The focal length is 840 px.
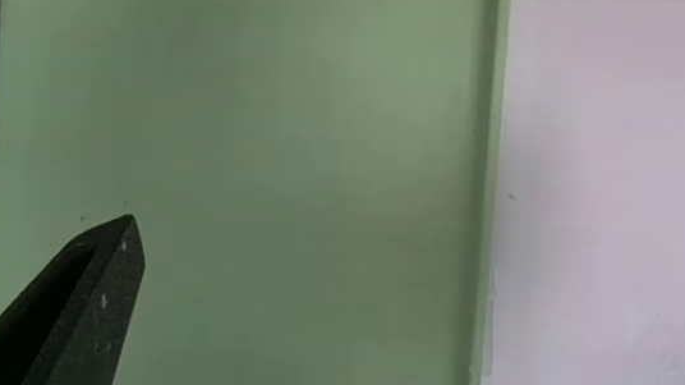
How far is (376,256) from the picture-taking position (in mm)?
243

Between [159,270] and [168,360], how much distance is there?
26 millimetres

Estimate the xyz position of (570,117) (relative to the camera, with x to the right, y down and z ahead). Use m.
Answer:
(0.070, -0.022, 0.253)

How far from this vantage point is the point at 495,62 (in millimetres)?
247

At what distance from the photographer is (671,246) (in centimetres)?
24.1

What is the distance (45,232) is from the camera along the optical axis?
0.820ft

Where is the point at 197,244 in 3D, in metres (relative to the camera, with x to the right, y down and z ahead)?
(-0.042, 0.016, 0.246)

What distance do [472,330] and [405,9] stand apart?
10.0cm

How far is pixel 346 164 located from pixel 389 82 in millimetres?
28

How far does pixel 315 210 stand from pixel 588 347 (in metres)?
0.089

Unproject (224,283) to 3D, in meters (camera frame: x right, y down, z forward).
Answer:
(-0.034, 0.027, 0.244)

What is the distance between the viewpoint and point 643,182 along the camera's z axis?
0.247m

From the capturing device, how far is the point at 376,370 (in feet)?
0.772

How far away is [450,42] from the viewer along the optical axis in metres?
0.257

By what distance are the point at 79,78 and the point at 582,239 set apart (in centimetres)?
15.8

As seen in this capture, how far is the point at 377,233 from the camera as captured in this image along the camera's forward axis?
0.802ft

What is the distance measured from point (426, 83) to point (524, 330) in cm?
7.9

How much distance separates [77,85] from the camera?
259 millimetres
